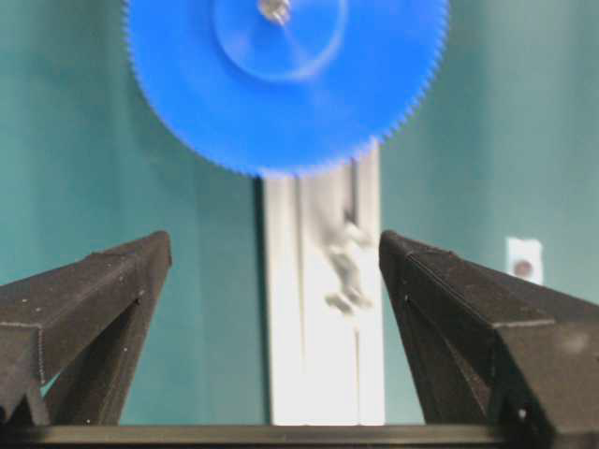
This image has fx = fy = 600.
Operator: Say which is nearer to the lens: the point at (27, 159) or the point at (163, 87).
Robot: point at (163, 87)
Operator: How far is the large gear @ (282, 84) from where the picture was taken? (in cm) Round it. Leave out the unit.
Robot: 29
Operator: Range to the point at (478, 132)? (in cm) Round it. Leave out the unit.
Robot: 33
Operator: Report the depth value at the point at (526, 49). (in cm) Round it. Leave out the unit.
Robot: 32
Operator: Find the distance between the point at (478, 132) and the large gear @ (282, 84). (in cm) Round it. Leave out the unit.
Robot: 11
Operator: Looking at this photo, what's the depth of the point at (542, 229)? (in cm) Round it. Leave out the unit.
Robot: 33
